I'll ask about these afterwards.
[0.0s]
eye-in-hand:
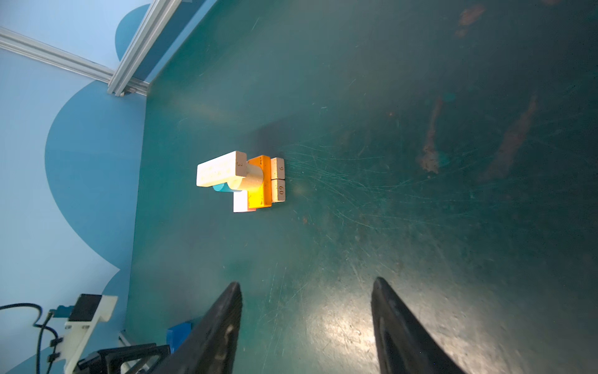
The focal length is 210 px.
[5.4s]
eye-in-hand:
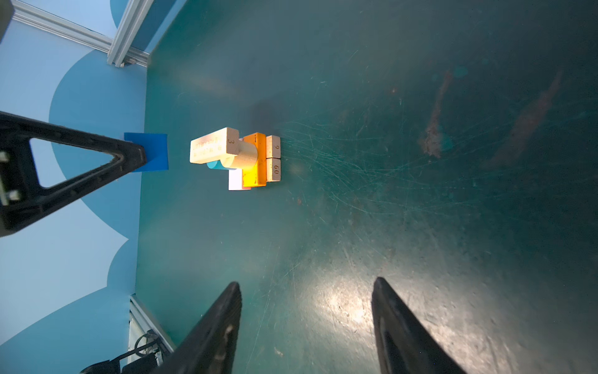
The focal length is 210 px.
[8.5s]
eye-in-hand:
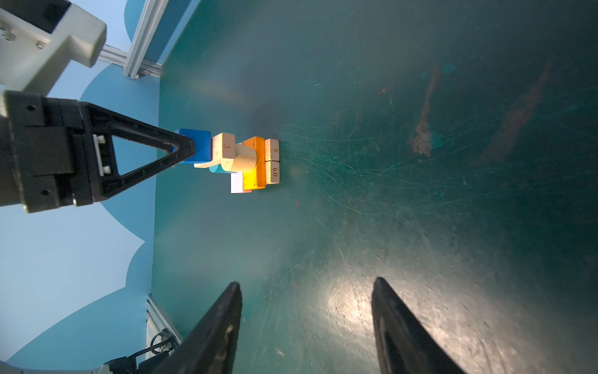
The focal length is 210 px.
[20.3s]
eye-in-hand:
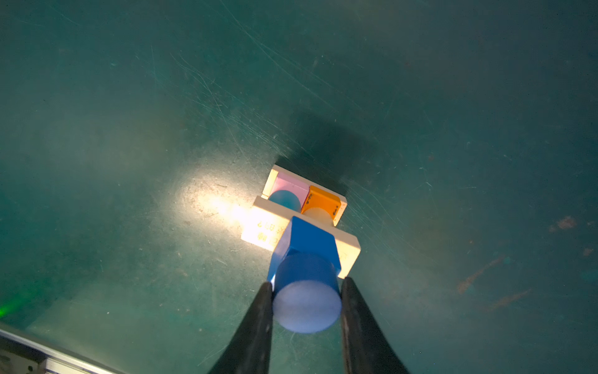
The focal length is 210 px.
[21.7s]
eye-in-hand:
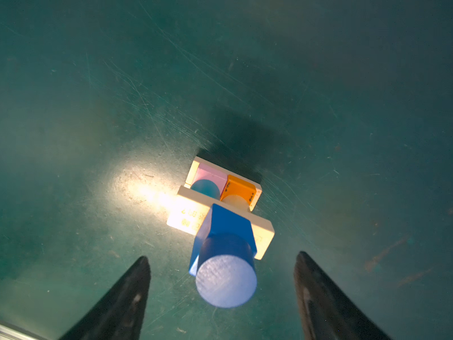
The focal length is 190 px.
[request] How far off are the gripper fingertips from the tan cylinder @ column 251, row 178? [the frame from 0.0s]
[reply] 15.4cm
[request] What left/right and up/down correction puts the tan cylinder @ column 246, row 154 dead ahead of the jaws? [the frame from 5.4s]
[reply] 5.7cm to the left, 0.1cm up
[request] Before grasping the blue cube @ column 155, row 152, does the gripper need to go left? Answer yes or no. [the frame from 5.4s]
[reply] Yes
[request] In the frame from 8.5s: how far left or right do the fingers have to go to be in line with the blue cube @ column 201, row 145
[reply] 9.9cm to the left
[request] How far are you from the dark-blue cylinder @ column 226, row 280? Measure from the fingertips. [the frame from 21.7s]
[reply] 1.7cm
